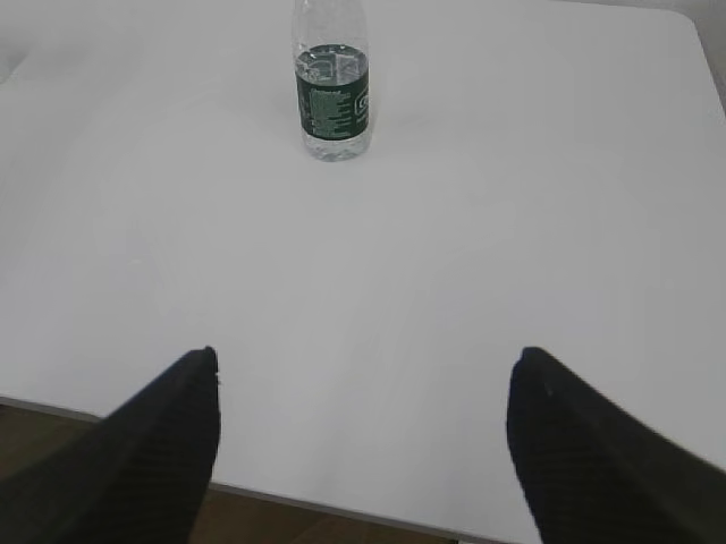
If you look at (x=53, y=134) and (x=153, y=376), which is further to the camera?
(x=53, y=134)

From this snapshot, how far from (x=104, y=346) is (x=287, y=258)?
0.14 metres

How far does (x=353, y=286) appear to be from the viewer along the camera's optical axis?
405 millimetres

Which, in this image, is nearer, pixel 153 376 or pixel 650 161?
pixel 153 376

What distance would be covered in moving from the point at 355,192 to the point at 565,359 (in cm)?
20.9

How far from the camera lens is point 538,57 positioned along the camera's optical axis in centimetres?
58.9

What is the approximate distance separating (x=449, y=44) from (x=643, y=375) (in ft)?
1.30

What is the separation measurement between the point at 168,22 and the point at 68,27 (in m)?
0.11

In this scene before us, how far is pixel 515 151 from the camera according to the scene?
19.58 inches

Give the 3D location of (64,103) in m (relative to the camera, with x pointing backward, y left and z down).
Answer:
(-0.535, 0.287, -0.141)

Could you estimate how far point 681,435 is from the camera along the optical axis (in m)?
0.34

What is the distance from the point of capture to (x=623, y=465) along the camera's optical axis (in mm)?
74

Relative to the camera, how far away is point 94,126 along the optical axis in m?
0.51

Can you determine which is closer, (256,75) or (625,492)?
(625,492)

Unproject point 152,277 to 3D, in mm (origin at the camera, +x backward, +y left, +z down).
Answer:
(-409, 156, 19)

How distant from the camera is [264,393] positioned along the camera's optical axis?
1.158ft

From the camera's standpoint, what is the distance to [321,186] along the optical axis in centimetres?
47.0
